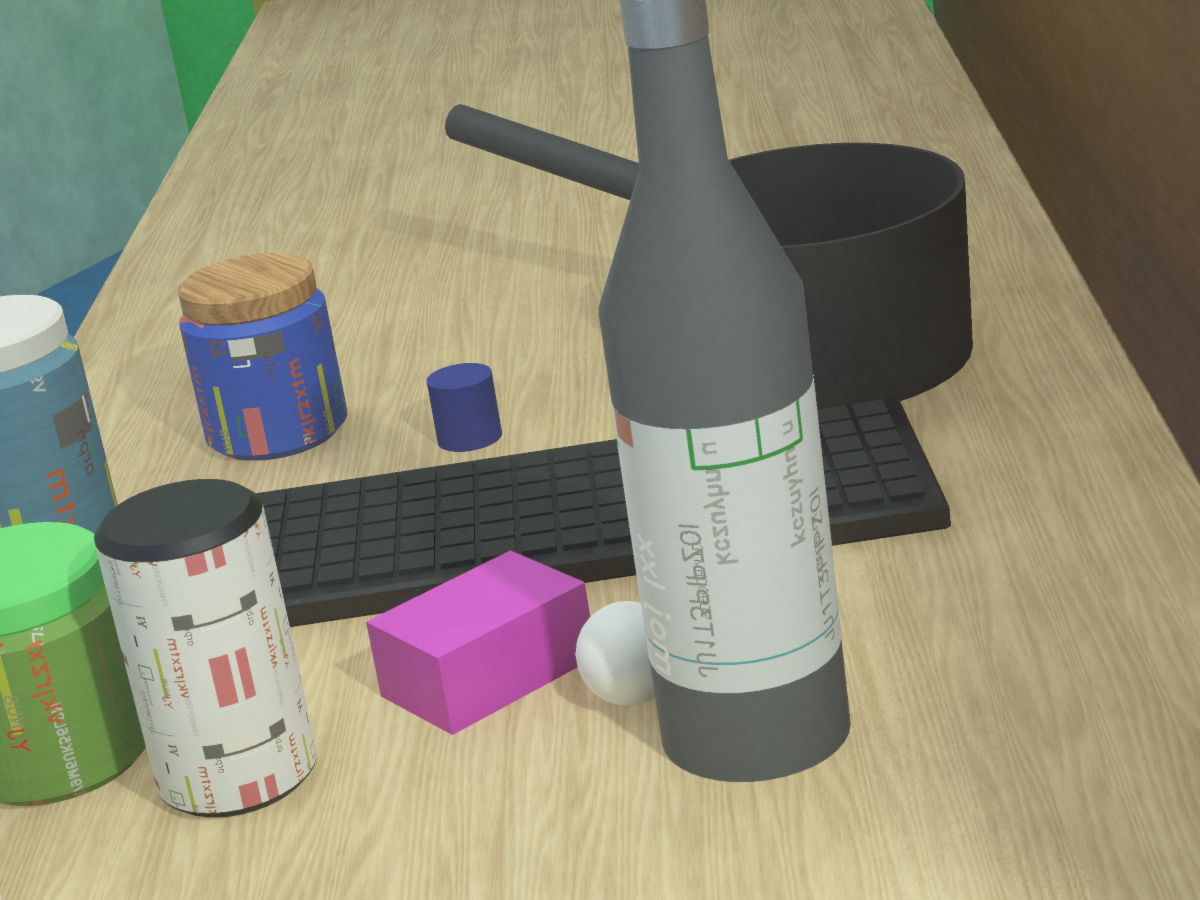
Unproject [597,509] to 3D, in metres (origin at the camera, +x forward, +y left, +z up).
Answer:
(1.096, 0.001, -0.028)

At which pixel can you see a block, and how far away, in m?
(479,641), 0.948 m

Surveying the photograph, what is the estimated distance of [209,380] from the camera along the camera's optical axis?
1225 millimetres

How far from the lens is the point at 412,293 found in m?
1.455

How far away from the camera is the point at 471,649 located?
94.6cm

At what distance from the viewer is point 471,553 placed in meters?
1.065

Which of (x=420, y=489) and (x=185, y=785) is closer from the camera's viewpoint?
(x=185, y=785)

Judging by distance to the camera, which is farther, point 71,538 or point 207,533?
point 71,538

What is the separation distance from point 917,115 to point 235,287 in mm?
625

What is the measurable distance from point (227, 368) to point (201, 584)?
1.178 feet

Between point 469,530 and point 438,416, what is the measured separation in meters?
0.140

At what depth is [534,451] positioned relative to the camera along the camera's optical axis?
3.833 feet

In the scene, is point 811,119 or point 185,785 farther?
point 811,119

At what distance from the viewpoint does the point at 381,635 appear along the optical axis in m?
0.967

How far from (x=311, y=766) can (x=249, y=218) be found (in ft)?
2.579

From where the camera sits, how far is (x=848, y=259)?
3.793 ft

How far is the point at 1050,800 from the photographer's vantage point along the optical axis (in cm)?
84.9

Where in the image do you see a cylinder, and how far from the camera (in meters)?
(464, 407), 1.205 meters

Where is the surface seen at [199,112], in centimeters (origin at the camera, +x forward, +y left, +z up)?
(481.2, 83.7, 70.5)
